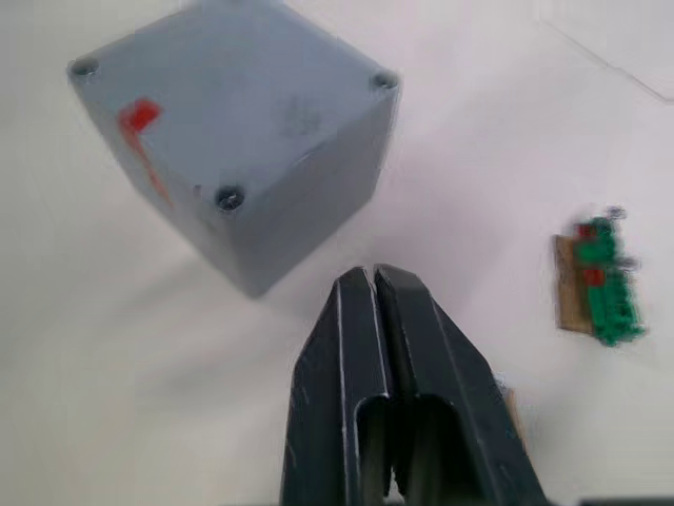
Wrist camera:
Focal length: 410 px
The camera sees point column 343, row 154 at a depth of 12.2 centimetres.
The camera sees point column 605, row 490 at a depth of 12.1 centimetres.
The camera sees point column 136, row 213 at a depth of 15.3 centimetres.
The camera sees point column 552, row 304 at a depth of 15.0 centimetres.
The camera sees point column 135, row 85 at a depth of 11.2 centimetres.
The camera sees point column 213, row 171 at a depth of 10.2 centimetres.
